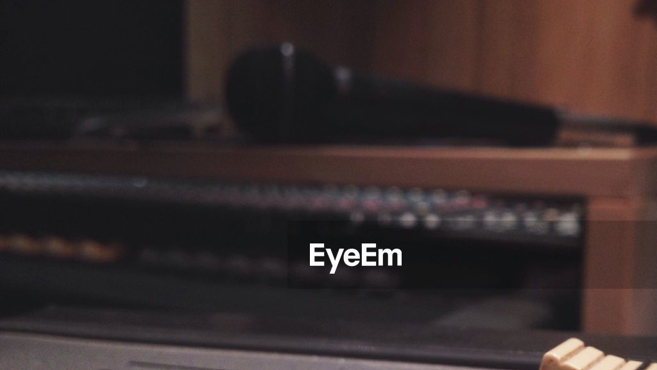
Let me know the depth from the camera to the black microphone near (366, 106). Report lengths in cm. Approximately 57.9 centimeters.
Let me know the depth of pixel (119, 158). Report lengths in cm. Approximately 60.9 centimeters.
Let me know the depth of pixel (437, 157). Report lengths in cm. Approximately 53.5 centimeters.
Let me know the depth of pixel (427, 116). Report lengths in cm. Approximately 58.9 centimeters.
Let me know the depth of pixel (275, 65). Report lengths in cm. Approximately 55.8 centimeters.
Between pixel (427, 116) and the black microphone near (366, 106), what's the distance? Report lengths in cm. Estimated: 3.1 centimeters.
